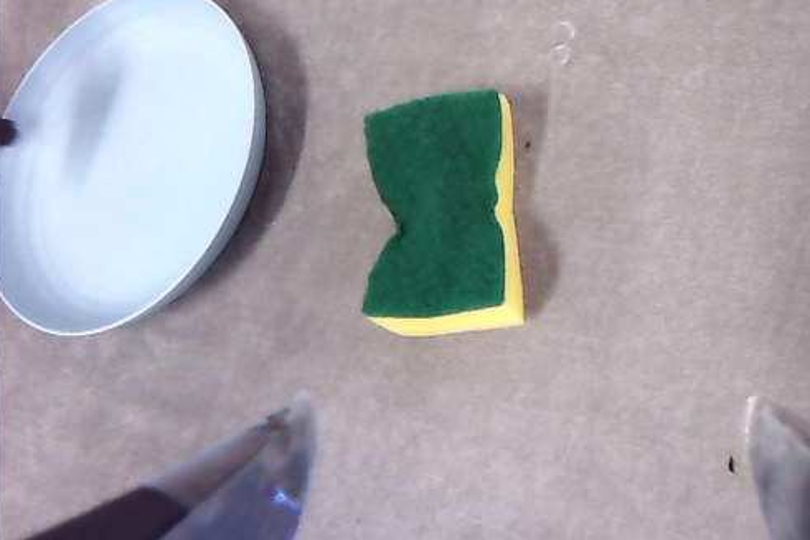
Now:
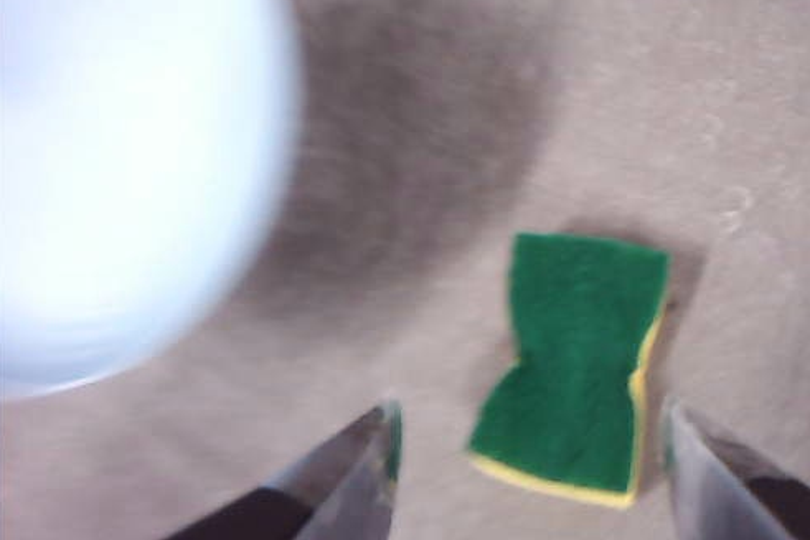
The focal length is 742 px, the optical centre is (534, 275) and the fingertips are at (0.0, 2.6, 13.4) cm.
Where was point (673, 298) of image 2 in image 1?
[528, 137]
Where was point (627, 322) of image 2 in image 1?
[476, 161]
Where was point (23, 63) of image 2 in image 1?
out of view
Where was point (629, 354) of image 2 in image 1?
[487, 189]
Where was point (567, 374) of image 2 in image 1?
[435, 221]
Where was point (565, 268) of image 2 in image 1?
[409, 130]
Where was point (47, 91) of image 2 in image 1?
out of view
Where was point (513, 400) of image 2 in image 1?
[395, 258]
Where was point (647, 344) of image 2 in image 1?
[502, 176]
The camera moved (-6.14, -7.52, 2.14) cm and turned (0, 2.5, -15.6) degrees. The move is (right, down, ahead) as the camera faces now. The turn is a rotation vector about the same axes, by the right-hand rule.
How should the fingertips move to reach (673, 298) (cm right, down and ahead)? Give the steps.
In image 1: (528, 137)
Lens distortion: small
Corrected for the turn = (528, 137) rotated by (0, -2.5, 15.6) degrees = (533, 136)
Disparity in y = 136 - 298 = -162 px
Pixels from centre = 136 - 275 = -139 px
Depth = (focal length × move down - pixels from centre × move ahead) / disparity = (742 × (-7.52) - (-139) × 2.14) / (-162) = (-5579.84 - (-297.46)) / (-162) = -5282.38 / (-162) = 32.6 cm
Right of the camera = (x - centre x) × depth / focal length = (673 - 534) × 32.6 / 742 = 6.1 cm
Down from the camera = (y - centre y) × depth / focal length = (298 - 275) × 32.6 / 742 = 1.0 cm
From the fingertips = (right, down, depth) - fingertips = (6.1, 1.0, 32.6) - (0.0, 2.6, 13.4) = (6.1, -1.6, 19.2) cm
Between the fingers? no
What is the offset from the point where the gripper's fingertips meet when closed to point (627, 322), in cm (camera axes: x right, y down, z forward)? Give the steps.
In image 1: (476, 161)
Lens distortion: small
Corrected for the turn = (476, 161) rotated by (0, -2.5, 15.6) degrees = (477, 145)
Disparity in y = 145 - 322 = -177 px
Pixels from centre = 145 - 275 = -130 px
Depth = (focal length × move down - pixels from centre × move ahead) / disparity = (742 × (-7.52) - (-130) × 2.14) / (-177) = (-5579.84 - (-278.2)) / (-177) = -5301.64 / (-177) = 30.0 cm
Right of the camera = (x - centre x) × depth / focal length = (627 - 534) × 30.0 / 742 = 3.8 cm
Down from the camera = (y - centre y) × depth / focal length = (322 - 275) × 30.0 / 742 = 1.9 cm
From the fingertips = (right, down, depth) - fingertips = (3.8, 1.9, 30.0) - (0.0, 2.6, 13.4) = (3.8, -0.7, 16.6) cm
Between the fingers? no
